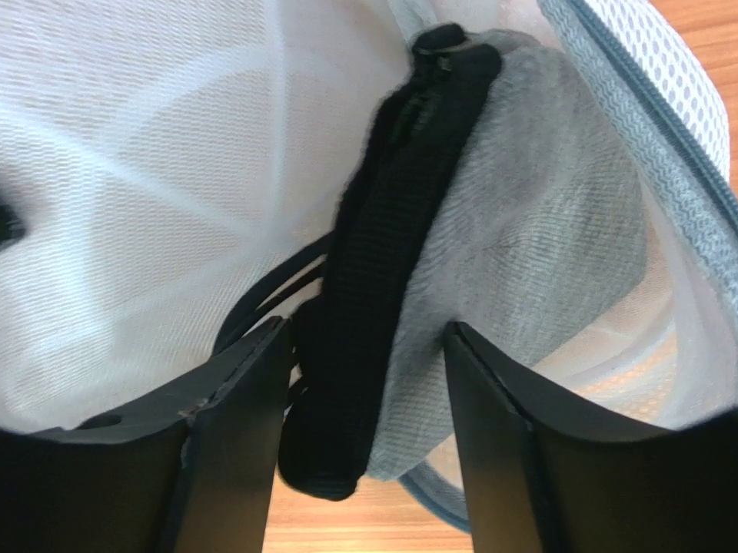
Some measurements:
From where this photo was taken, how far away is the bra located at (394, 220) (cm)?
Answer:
11.9 cm
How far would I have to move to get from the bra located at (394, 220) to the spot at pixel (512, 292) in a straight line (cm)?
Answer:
5.8 cm
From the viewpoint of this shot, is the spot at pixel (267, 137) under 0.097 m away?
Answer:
no
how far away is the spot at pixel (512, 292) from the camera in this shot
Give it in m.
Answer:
0.158 m
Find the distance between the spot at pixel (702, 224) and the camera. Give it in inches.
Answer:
4.7 in
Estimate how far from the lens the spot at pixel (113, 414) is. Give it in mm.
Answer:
80 mm
